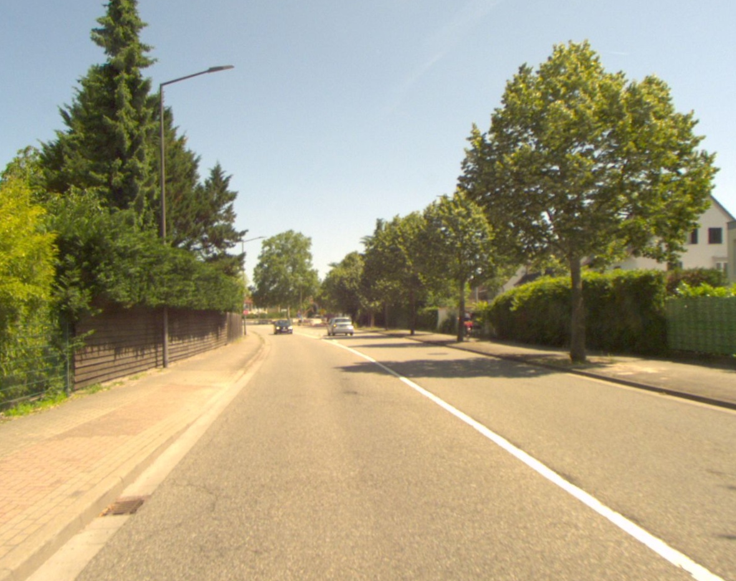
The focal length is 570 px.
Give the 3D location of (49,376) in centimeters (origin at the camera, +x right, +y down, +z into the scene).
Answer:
(-622, 168, 1042)

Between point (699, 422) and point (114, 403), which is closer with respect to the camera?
point (699, 422)

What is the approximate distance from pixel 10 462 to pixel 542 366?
1323cm

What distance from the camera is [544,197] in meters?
14.2

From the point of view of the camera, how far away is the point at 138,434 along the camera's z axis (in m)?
7.73

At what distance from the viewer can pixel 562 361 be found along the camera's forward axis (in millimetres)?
17087

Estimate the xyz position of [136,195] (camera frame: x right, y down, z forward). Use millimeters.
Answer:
(-7367, -2963, 17488)

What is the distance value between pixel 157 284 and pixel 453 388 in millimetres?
7620

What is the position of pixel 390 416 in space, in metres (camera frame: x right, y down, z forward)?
(0.32, 2.07, 9.20)

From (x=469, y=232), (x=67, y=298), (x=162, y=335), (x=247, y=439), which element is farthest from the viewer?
(x=469, y=232)

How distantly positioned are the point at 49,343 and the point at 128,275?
8.63 feet

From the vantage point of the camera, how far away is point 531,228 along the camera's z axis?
1813 centimetres

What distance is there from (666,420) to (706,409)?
1091 mm

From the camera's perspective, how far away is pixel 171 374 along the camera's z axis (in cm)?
1543

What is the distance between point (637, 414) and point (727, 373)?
256 inches

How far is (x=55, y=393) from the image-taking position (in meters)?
9.63

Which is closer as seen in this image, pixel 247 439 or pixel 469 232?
pixel 247 439

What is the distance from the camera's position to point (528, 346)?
2452 centimetres

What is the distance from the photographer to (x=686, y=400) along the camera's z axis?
1000 centimetres

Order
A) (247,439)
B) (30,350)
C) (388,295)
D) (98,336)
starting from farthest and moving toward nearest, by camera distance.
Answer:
1. (388,295)
2. (98,336)
3. (30,350)
4. (247,439)

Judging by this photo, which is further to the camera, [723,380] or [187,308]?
[187,308]

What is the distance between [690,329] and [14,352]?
16.1 m

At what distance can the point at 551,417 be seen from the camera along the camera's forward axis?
8.96 m
